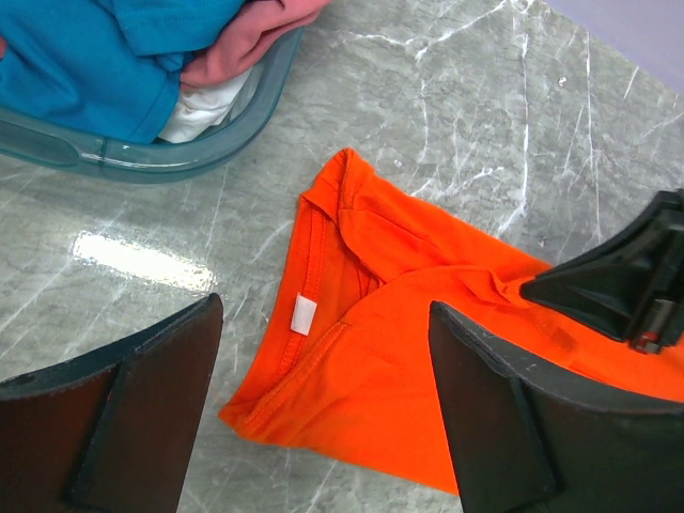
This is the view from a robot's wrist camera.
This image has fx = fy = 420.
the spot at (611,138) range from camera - 49.6 centimeters
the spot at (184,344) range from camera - 11.5 centimeters
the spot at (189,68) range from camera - 25.9 centimeters
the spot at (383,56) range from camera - 38.6 centimeters
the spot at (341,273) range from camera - 33.1 centimeters
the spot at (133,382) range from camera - 8.8 centimeters
